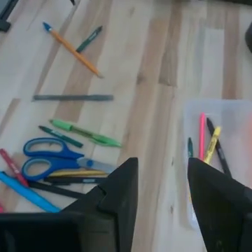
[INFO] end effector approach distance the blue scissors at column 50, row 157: 23.7 centimeters
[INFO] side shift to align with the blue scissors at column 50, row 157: left 16.1 centimeters
